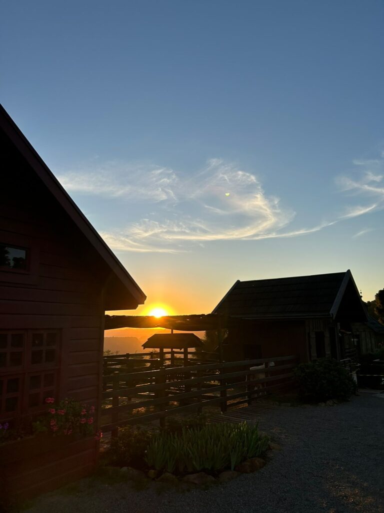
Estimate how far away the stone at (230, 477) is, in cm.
637.9
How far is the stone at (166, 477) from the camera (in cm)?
622.3
